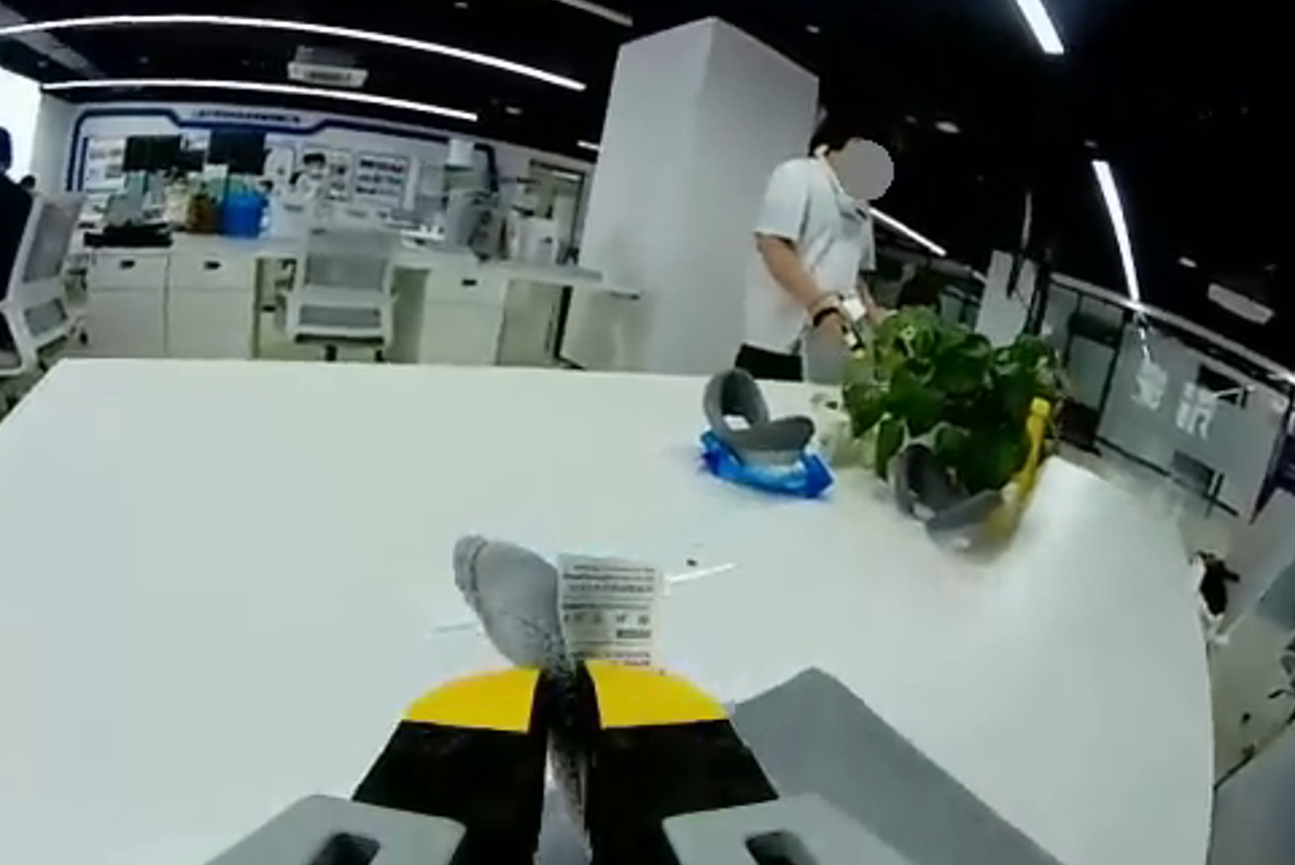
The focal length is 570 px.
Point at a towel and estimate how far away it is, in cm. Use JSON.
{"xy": [518, 599], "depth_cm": 12.5}
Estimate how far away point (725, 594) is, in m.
0.454
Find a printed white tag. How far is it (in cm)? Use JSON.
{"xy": [609, 607], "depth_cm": 12.3}
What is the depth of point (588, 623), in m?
0.120
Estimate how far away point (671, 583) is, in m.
0.457
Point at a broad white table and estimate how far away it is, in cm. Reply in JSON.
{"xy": [149, 613], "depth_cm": 27.0}
